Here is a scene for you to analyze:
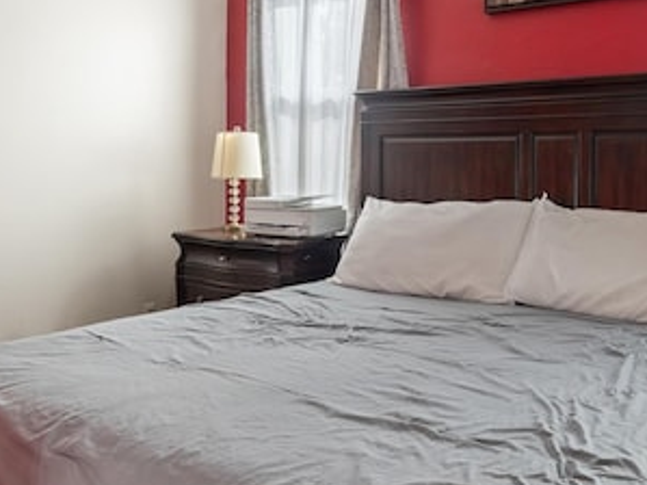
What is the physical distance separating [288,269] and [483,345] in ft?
5.30

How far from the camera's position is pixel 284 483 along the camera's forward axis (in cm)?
121

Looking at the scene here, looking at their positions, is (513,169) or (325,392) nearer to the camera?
(325,392)

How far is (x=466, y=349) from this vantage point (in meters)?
2.01

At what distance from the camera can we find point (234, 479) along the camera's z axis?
1260 millimetres

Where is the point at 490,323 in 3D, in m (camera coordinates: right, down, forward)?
(0.50, 0.24, 2.30)

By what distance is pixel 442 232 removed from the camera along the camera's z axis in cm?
286

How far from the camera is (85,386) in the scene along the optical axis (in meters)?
1.73

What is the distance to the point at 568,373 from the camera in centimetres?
175

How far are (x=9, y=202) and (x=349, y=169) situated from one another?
1.57 metres

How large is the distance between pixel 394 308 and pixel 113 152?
7.06ft

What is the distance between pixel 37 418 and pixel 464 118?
7.18ft

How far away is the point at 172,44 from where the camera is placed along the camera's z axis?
14.2 feet

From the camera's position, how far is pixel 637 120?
276 centimetres

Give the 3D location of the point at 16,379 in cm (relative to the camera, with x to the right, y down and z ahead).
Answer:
(-68, 30, 182)

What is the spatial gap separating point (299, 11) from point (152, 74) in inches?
34.0

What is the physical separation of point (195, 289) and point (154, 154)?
865 mm

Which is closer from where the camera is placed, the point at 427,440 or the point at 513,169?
the point at 427,440

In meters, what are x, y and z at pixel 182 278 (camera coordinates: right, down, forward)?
(-0.69, 0.17, 3.96)

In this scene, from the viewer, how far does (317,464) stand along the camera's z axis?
127 centimetres

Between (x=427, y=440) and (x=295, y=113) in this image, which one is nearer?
(x=427, y=440)

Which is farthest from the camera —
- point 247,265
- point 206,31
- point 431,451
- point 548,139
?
point 206,31

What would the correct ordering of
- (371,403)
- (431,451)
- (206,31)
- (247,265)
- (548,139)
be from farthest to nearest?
(206,31)
(247,265)
(548,139)
(371,403)
(431,451)
